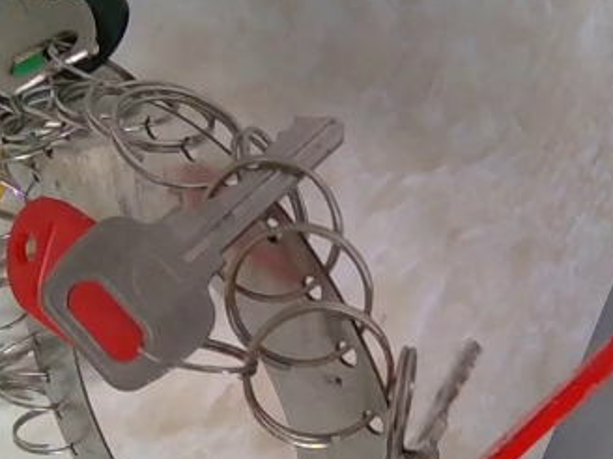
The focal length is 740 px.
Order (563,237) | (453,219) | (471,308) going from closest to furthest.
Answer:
(453,219) → (471,308) → (563,237)

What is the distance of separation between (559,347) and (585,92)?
198 millimetres

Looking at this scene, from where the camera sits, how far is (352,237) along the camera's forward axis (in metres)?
0.32

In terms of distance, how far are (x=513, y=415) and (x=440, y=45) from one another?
0.30m

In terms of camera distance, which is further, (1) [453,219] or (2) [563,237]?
(2) [563,237]

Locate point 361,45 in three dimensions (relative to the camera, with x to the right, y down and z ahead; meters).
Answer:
(0.021, -0.070, 0.283)

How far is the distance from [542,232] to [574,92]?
8.6 cm

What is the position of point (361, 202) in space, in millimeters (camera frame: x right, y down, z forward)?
(24, -11, 314)

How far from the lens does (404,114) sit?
31.5 centimetres

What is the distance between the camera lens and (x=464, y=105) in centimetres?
34.3

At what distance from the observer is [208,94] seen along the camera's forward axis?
24.3 cm

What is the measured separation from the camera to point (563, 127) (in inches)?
16.44

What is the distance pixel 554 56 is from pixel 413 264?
0.14m

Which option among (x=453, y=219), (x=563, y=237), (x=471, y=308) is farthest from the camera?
(x=563, y=237)

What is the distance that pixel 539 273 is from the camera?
46.0 cm

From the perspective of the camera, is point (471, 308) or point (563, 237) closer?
point (471, 308)

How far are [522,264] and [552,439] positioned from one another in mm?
293

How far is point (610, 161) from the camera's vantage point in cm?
47.7

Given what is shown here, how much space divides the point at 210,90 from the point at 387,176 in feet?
0.34

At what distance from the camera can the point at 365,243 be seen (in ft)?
1.07

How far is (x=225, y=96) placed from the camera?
24.7cm

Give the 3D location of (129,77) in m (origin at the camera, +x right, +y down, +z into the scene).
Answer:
(-0.051, -0.044, 0.220)

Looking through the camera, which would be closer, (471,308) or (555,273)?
(471,308)
